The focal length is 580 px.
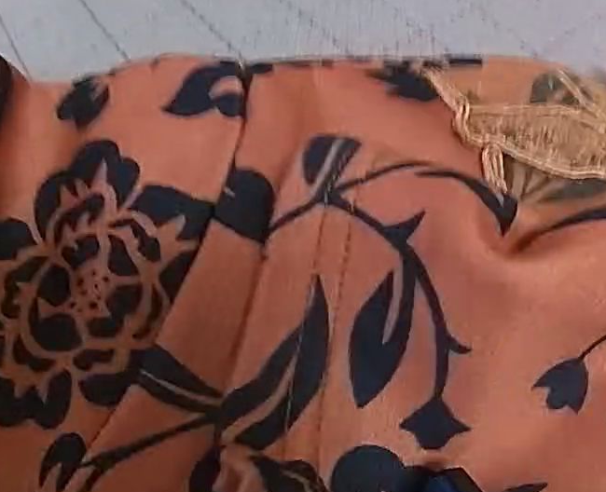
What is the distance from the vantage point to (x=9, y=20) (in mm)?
211

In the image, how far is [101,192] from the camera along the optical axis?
144mm

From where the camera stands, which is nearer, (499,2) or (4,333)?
(4,333)

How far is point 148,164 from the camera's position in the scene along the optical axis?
0.488 feet

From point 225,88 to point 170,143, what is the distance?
0.024 meters

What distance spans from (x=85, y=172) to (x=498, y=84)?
12.8 centimetres

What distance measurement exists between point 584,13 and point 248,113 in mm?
185

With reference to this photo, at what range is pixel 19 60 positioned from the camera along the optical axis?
196 millimetres

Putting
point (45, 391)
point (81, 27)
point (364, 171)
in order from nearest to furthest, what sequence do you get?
point (45, 391) → point (364, 171) → point (81, 27)

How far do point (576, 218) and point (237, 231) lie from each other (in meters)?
0.092

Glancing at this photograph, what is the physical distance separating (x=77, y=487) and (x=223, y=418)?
35mm

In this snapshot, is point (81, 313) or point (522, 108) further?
point (522, 108)

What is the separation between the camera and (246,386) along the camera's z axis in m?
0.124

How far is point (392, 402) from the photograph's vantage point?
0.120m

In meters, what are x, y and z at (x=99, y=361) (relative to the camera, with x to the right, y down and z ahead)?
(-0.046, 0.026, 0.123)

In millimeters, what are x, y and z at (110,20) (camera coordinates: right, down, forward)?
(-73, -93, 209)

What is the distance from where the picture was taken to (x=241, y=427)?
0.391 ft

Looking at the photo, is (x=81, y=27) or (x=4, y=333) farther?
(x=81, y=27)

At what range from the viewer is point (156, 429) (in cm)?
11.6

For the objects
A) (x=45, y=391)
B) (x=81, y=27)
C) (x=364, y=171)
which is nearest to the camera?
(x=45, y=391)

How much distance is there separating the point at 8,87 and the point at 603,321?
0.568 ft

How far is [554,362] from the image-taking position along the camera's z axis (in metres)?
0.113

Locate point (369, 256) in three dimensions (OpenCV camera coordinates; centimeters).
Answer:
(1.6, 0.2, 13.7)
